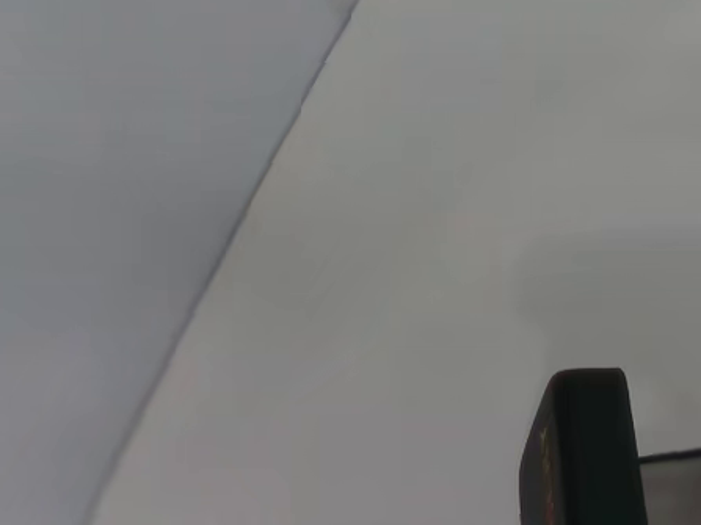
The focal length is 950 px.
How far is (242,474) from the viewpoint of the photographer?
372 millimetres

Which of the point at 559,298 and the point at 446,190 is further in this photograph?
the point at 446,190

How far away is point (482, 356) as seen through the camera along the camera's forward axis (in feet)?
1.170

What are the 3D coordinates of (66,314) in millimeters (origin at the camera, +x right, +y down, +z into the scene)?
(-101, 19, 346)

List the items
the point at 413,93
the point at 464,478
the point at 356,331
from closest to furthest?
1. the point at 464,478
2. the point at 356,331
3. the point at 413,93

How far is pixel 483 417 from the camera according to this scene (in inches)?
13.50

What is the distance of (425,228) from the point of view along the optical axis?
0.401 m

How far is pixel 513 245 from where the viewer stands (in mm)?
378

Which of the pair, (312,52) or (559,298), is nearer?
(559,298)

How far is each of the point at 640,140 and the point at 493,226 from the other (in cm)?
6.8

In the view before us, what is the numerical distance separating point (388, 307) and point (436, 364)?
0.036m

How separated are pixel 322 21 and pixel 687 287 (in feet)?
0.754

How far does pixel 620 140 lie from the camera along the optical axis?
0.386m

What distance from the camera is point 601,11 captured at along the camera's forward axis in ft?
1.411

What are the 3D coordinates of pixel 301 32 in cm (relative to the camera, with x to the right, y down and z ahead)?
(-2.3, -11.0, 46.1)

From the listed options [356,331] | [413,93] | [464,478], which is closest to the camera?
[464,478]

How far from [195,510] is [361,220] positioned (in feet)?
0.457

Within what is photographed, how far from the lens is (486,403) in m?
0.345

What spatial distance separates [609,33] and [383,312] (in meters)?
0.161

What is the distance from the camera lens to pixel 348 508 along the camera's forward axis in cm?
34.6

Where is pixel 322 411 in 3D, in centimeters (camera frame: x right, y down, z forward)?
(-1.1, 5.8, 37.2)

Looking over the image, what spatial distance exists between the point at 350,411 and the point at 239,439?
0.048 metres
